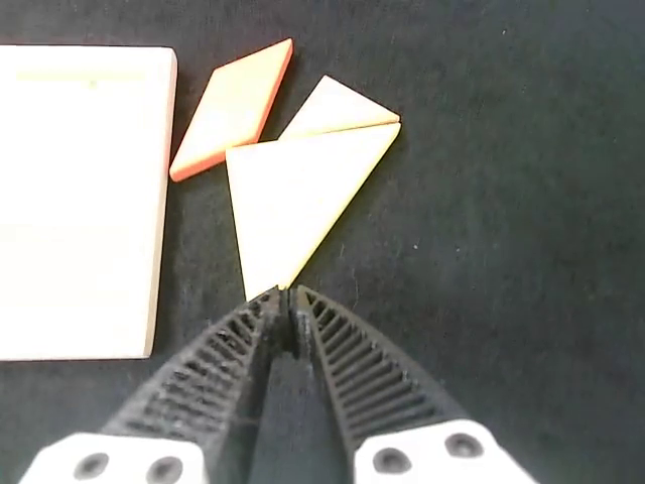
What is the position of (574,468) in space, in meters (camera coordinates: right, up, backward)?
(0.085, -0.077, -0.150)

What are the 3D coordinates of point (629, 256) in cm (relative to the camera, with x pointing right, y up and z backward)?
(11.8, -0.8, -17.3)

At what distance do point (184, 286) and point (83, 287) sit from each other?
35 millimetres

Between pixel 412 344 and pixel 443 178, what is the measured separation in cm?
6.6

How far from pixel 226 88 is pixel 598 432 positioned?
0.184m

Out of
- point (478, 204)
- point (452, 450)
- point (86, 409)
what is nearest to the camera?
point (452, 450)

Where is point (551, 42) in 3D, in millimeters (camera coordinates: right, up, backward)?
(105, 86, -205)

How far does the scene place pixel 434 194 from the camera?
0.179m

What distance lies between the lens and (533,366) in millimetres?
159

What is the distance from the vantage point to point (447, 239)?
0.173 m

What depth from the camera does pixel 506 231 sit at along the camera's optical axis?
0.173 metres

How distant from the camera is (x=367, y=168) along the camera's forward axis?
179 mm

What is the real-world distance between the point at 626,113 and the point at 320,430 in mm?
181

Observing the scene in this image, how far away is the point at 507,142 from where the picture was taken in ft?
0.609

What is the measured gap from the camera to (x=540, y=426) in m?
0.153

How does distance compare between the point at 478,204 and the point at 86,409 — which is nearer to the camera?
the point at 86,409

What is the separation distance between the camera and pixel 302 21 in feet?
0.662

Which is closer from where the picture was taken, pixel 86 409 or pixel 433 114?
pixel 86 409

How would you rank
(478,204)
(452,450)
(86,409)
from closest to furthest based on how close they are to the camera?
(452,450), (86,409), (478,204)

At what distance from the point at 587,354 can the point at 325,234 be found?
0.101 m

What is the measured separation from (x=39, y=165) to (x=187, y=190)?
0.187 feet

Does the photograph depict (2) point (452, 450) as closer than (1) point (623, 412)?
Yes

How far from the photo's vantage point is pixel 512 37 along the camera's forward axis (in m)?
0.204
